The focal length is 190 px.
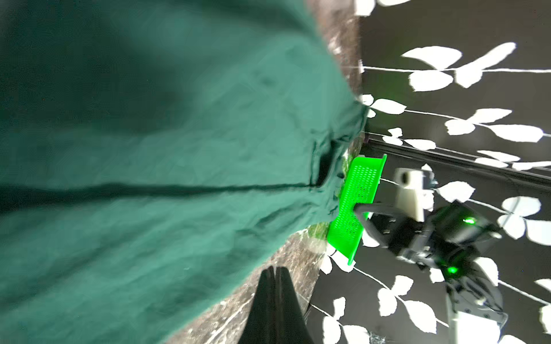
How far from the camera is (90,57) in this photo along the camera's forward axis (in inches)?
2.95

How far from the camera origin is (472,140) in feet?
1.904

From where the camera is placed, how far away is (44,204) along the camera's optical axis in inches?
3.04

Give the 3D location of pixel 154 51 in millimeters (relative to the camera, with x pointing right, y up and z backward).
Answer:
(-54, 50, -89)

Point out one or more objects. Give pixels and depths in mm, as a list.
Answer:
- bright green perforated basket [359,182]: 655 mm

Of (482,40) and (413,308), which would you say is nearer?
(482,40)

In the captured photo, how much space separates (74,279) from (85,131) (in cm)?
6.6

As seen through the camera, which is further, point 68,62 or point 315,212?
point 315,212

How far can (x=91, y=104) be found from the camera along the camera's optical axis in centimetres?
8.0

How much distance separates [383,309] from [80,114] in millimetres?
992

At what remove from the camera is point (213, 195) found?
14.4 cm

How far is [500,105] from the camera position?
427mm

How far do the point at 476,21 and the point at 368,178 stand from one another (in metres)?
0.422

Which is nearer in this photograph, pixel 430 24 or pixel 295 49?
pixel 295 49

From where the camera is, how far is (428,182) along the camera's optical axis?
0.310m

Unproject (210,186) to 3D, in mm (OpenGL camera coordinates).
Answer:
(-45, -13, -144)

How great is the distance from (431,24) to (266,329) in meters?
0.472

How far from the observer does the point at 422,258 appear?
335mm
